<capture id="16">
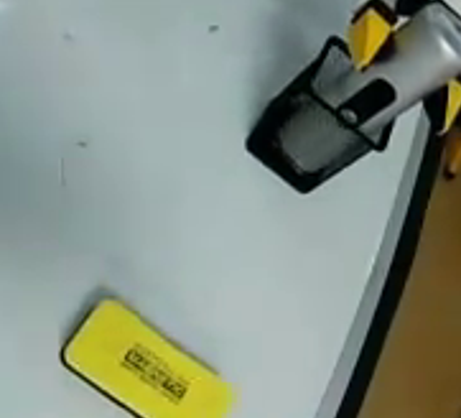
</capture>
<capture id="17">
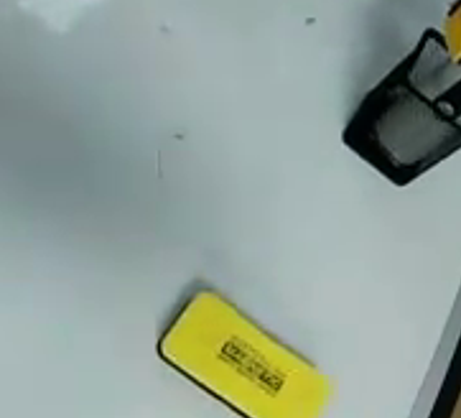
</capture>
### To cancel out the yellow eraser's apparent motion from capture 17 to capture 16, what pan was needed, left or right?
Left.

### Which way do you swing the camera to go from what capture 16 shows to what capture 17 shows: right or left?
Left.

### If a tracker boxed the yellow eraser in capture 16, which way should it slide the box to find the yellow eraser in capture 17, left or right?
Right.

